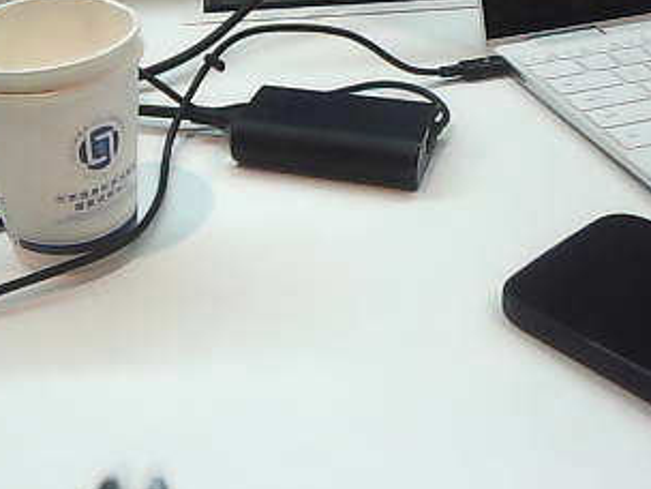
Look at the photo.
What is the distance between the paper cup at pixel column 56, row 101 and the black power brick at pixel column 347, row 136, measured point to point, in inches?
6 inches

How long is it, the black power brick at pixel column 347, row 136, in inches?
4 inches

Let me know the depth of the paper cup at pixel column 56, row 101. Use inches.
14 inches

